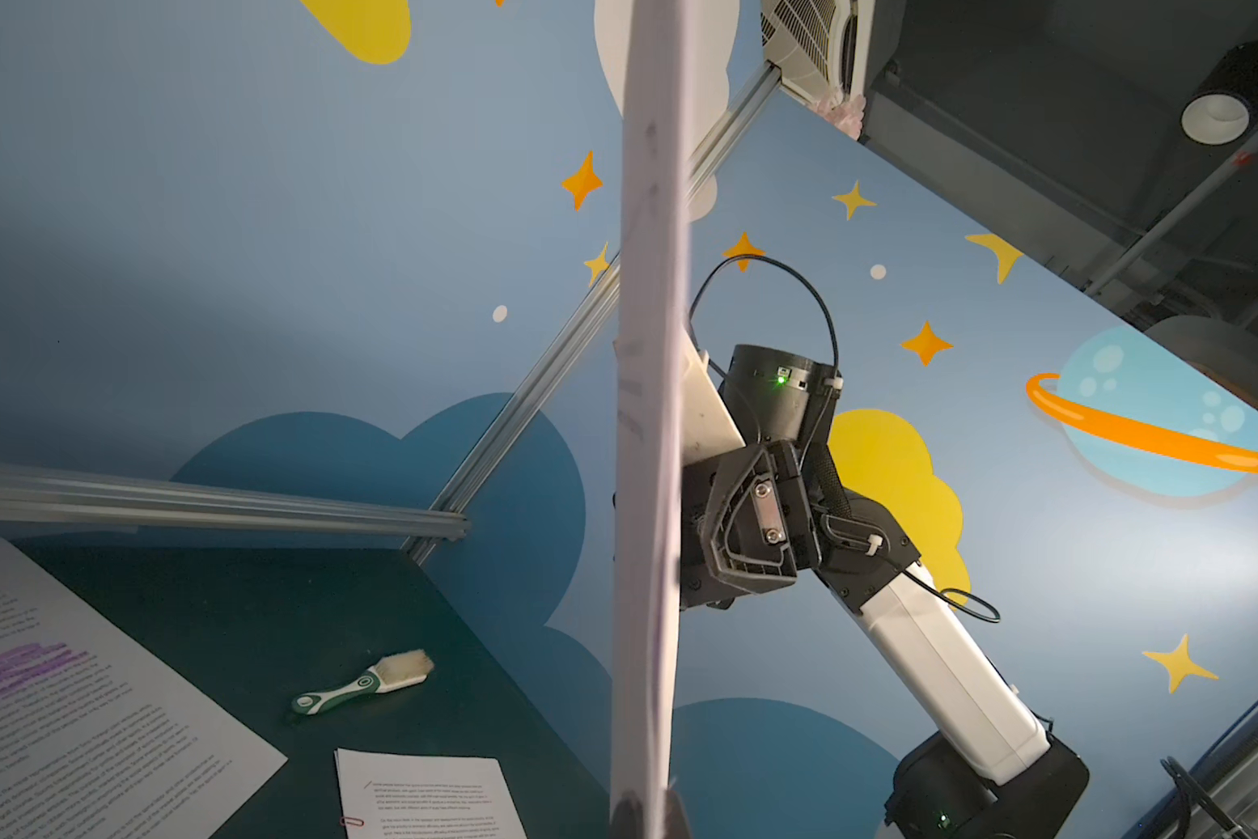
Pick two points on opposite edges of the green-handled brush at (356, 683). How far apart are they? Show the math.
Actual size ≈ 16.6 cm
Edge pixels: (291, 703), (432, 661)
Apparent size = √((432 - 291)² + (703 - 661)²) = 147 px
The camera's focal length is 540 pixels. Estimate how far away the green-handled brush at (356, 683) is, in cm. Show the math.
Distance = focal length × actual size / apparent size = 540 × 16.6 / 147 = 61.0 cm
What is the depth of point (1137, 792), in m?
0.67
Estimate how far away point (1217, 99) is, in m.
1.51
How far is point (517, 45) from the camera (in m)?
0.52
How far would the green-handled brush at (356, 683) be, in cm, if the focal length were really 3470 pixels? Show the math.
Distance = focal length × actual size / apparent size = 3470 × 16.6 / 147 = 391.9 cm
